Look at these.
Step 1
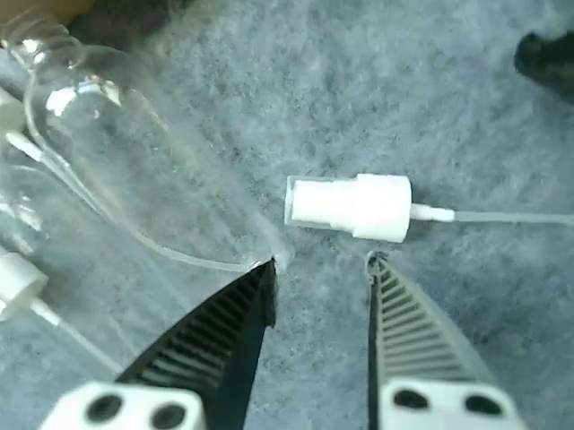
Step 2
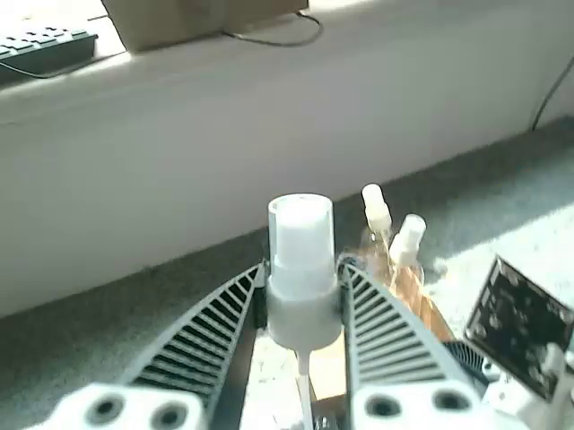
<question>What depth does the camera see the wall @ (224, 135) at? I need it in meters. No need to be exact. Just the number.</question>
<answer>0.49</answer>
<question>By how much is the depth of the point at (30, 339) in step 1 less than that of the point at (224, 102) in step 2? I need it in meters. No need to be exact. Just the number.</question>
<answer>0.29</answer>
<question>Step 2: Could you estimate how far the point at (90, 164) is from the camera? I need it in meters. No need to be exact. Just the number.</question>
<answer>0.45</answer>
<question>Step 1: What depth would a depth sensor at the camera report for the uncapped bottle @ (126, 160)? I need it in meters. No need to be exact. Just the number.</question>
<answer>0.16</answer>
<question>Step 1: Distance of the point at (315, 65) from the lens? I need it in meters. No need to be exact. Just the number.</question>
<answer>0.14</answer>
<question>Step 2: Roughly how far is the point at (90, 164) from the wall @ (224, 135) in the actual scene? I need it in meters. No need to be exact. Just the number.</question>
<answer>0.15</answer>
